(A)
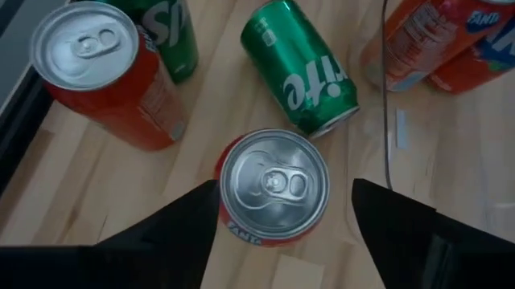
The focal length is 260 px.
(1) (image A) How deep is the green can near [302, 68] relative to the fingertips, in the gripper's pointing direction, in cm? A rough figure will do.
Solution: The axial distance from the jaws to the green can near [302, 68] is 12 cm.
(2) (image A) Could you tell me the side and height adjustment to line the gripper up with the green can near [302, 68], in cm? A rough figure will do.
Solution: Getting the TCP in line with the green can near [302, 68] takes 2 cm right and 4 cm up.
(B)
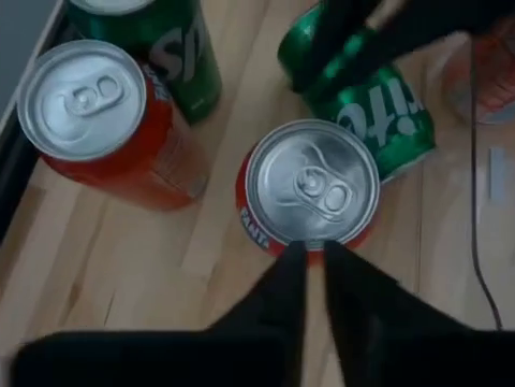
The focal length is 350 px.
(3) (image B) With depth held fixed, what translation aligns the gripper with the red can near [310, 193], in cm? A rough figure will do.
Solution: To point right at the red can near [310, 193], I need to shift 0 cm right and 1 cm up.
